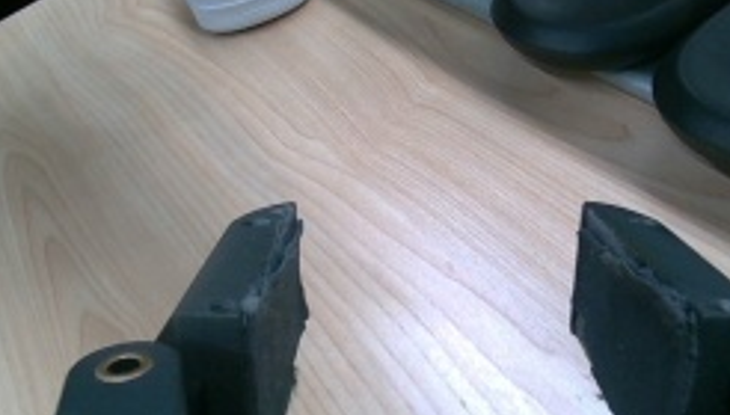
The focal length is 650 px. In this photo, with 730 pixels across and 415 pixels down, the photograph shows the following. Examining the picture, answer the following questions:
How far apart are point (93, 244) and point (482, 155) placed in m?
0.185

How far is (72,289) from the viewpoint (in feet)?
0.958

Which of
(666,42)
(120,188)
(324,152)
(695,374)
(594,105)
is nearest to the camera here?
(695,374)

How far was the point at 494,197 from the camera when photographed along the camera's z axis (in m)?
0.263

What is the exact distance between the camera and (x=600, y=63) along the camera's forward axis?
0.264 m

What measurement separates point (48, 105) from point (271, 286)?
371 millimetres

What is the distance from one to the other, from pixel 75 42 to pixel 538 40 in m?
0.318

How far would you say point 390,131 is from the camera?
0.304 metres

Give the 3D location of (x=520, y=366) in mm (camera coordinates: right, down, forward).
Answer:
(52, 53, 214)

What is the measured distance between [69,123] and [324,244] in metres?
0.199

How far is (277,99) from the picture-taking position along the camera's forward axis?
13.48 inches

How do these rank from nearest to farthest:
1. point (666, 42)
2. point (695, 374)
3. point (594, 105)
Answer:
point (695, 374) → point (666, 42) → point (594, 105)

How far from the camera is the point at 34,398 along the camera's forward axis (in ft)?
0.848

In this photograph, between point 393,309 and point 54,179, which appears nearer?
point 393,309

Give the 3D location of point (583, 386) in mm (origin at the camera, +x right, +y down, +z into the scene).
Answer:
(70, 58, 204)

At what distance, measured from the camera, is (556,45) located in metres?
0.265

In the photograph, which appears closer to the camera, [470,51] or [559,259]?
[559,259]

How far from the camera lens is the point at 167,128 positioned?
1.150ft

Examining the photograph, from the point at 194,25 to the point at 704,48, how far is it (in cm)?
29.9

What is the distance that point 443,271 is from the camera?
246 mm

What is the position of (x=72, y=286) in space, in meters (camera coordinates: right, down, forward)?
(-0.131, 0.035, 0.293)

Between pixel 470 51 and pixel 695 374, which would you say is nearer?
pixel 695 374

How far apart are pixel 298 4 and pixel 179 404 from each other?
0.357 m
